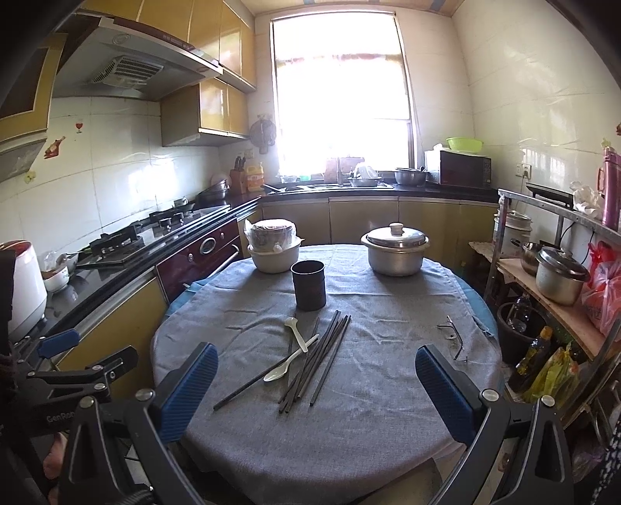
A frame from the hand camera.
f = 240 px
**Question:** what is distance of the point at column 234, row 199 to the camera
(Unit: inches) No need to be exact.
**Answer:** 60 in

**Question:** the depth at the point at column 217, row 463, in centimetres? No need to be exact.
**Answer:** 24 cm

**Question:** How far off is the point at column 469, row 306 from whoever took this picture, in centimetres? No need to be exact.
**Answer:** 52 cm

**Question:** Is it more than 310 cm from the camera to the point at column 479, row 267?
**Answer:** No

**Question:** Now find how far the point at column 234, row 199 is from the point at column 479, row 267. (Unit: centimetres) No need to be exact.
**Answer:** 171 cm

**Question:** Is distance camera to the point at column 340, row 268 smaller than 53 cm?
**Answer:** No

